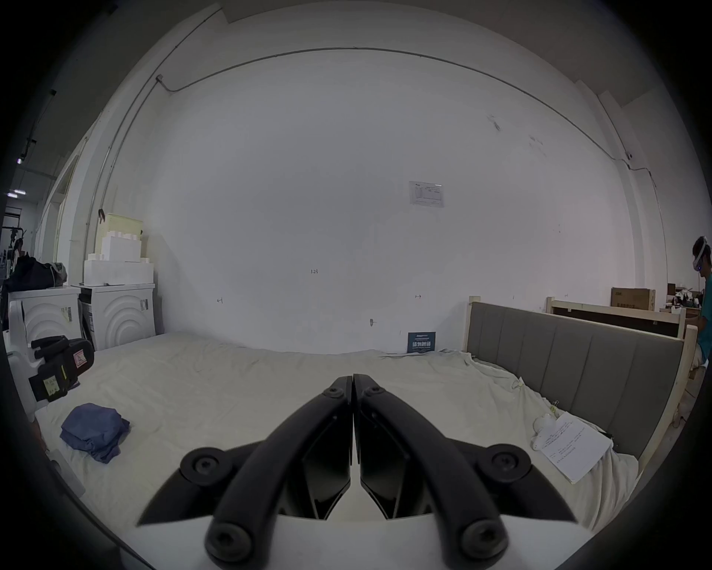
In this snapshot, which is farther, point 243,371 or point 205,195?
point 205,195

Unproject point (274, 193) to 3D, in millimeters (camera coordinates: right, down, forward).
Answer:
(-517, -582, 1193)

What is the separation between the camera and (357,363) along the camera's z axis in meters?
1.000

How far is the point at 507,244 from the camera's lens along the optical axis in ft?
4.027

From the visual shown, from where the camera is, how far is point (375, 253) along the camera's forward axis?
1214 mm

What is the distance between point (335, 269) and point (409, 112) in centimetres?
128.9

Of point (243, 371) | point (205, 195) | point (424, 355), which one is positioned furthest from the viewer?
point (205, 195)

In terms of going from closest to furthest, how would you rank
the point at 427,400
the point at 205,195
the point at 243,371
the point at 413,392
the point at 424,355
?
the point at 427,400 < the point at 413,392 < the point at 243,371 < the point at 424,355 < the point at 205,195

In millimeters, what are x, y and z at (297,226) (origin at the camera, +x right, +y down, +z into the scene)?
(-356, -355, 1202)

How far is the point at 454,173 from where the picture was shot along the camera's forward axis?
1.208 metres

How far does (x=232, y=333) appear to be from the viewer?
3.943ft

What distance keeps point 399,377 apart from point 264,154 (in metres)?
1.563

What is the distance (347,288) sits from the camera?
3.984 feet

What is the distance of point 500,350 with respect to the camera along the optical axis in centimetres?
78.0

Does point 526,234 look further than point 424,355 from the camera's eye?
Yes

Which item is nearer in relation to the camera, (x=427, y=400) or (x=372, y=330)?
(x=427, y=400)

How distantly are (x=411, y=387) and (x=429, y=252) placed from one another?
0.804 meters

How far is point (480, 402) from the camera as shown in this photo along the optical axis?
0.557 m

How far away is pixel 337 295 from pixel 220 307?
31.28 inches

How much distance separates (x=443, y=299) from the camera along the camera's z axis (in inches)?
48.30

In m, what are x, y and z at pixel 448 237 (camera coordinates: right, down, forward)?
(0.574, -0.299, 1.220)

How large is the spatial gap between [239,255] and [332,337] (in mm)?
781

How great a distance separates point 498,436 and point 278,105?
219.2 cm
